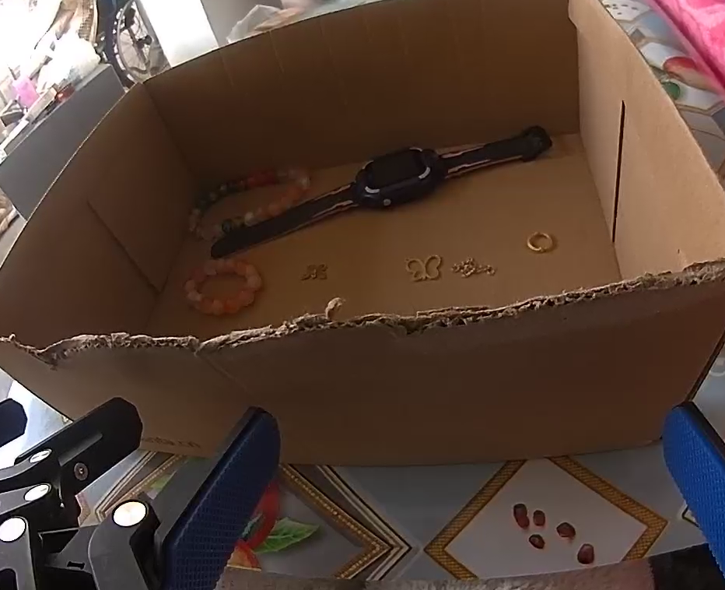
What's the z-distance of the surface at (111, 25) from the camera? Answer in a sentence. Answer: The surface at (111, 25) has a depth from the camera of 1.665 meters.
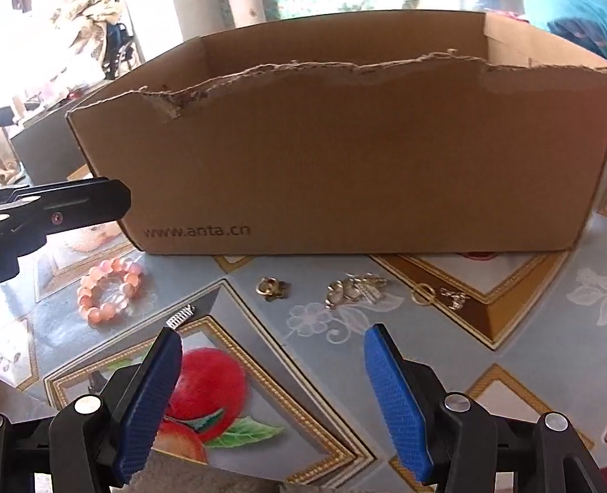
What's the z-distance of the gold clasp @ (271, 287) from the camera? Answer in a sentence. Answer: The gold clasp @ (271, 287) has a depth from the camera of 0.175 meters.
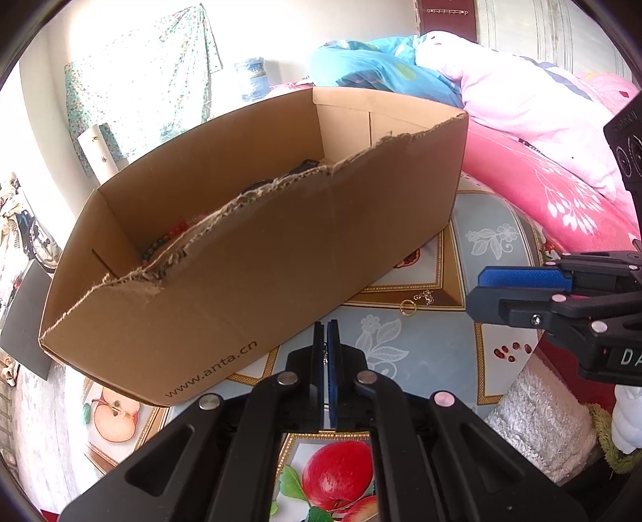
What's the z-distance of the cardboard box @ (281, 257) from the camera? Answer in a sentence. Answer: The cardboard box @ (281, 257) has a depth from the camera of 0.113 meters.
